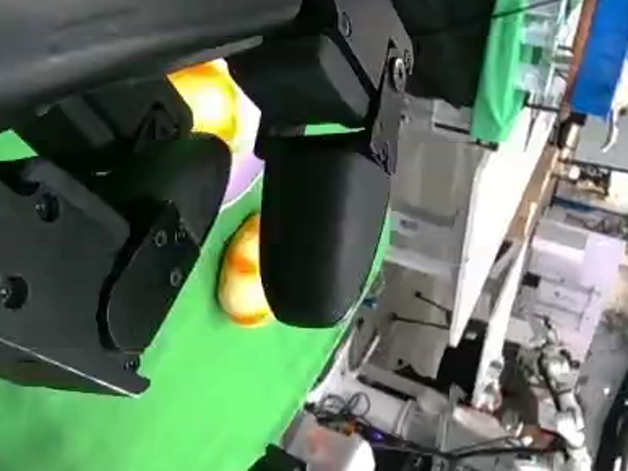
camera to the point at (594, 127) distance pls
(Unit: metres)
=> 1.559
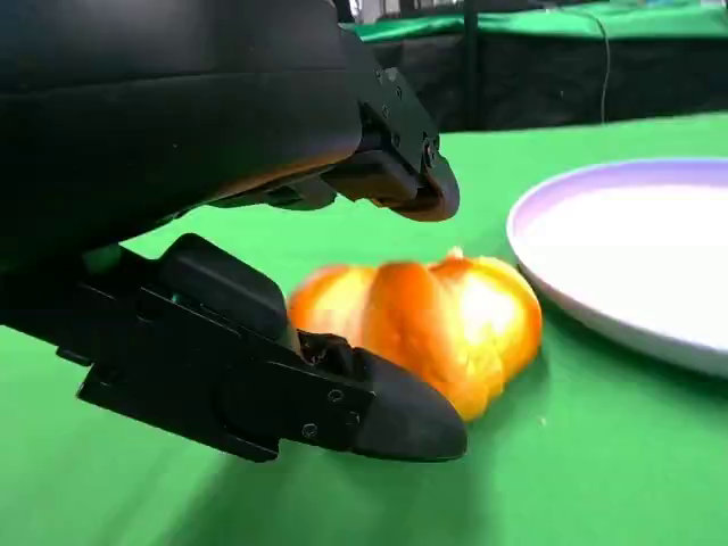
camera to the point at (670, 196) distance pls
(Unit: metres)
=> 0.277
